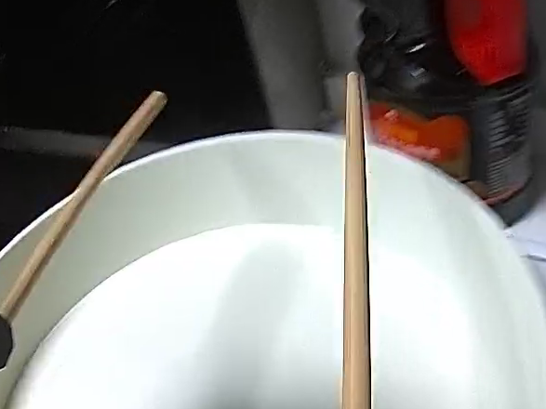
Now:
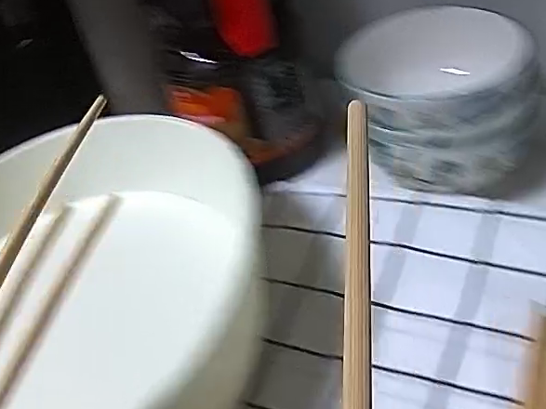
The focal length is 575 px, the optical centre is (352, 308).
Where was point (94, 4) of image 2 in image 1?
out of view
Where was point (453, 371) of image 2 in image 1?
out of view
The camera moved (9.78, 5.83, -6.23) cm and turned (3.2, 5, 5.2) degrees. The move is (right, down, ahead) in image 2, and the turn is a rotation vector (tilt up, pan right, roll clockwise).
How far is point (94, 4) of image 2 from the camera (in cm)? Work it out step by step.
In image 1: out of view, so can't triangulate
Estimated depth ≈ 36.7 cm
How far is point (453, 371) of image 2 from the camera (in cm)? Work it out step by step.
In image 1: out of view, so can't triangulate
Estimated depth ≈ 28.3 cm
